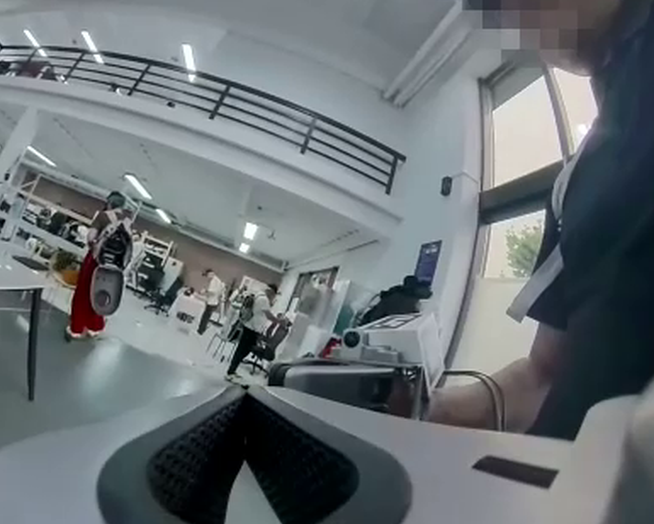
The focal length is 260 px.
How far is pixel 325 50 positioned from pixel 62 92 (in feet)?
13.346

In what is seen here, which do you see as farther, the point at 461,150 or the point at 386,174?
the point at 386,174

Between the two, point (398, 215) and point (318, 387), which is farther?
point (398, 215)

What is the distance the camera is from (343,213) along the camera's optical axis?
3.161 metres

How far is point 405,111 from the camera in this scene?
160.19 inches

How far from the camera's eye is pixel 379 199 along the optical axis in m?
3.274

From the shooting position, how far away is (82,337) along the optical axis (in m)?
1.705

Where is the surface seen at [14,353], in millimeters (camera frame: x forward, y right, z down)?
(897, -2185, 722)

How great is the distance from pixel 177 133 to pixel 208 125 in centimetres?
39.9

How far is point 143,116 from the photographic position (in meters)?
2.365

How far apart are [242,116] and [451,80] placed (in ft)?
9.503

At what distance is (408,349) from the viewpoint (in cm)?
23.5

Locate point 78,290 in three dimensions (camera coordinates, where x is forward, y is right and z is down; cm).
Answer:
(166.1, -229.2, 28.7)

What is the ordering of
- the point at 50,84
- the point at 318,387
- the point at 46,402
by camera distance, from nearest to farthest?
the point at 318,387 → the point at 46,402 → the point at 50,84

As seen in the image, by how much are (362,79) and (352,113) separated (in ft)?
2.604

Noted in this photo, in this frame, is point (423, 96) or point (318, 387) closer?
point (318, 387)

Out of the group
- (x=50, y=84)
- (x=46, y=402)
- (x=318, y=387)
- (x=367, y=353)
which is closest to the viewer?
(x=318, y=387)

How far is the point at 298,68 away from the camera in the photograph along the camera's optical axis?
3.556 meters

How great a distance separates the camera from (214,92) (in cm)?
291.5

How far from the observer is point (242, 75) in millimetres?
3246

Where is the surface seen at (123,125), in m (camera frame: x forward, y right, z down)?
(2.280, -2.420, -1.790)

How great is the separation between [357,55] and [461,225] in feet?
10.445

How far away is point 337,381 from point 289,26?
4.893 metres
